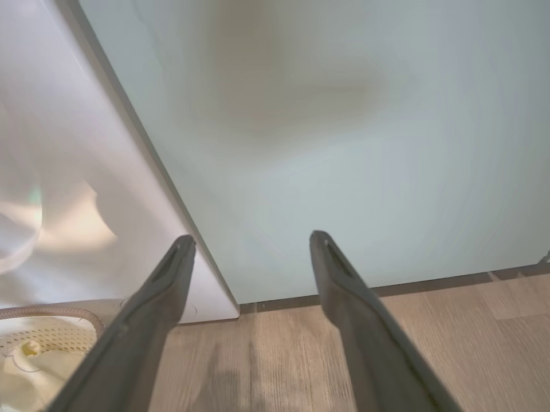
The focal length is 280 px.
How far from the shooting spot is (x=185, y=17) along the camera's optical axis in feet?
0.484

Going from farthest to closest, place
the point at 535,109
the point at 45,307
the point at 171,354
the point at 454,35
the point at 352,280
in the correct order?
the point at 171,354 → the point at 45,307 → the point at 535,109 → the point at 454,35 → the point at 352,280

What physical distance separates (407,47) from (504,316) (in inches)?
17.90

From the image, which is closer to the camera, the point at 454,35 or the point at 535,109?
the point at 454,35

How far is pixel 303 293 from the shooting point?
39.6cm

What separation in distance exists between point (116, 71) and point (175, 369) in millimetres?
439

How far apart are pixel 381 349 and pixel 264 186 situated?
18.8 cm

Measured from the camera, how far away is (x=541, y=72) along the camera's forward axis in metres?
0.194

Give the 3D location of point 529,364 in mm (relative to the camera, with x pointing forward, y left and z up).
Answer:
(384, -343, -214)

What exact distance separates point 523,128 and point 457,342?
330mm

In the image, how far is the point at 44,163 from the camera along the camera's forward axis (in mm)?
203

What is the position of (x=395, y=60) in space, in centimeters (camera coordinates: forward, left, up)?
(17.8, -7.5, 9.1)

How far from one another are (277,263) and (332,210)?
102 mm

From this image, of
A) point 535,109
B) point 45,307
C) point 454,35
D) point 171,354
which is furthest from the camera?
point 171,354

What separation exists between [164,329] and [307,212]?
0.209m

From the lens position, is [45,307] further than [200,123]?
Yes

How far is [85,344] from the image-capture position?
41.1 centimetres

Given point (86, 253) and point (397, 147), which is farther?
point (86, 253)

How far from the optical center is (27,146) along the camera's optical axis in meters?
0.191

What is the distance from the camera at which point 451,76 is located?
19.0cm

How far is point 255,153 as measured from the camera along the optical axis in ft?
0.714

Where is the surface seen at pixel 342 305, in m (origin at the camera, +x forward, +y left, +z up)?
(0.078, -0.018, -0.027)

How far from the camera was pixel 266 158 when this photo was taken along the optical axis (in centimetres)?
22.2
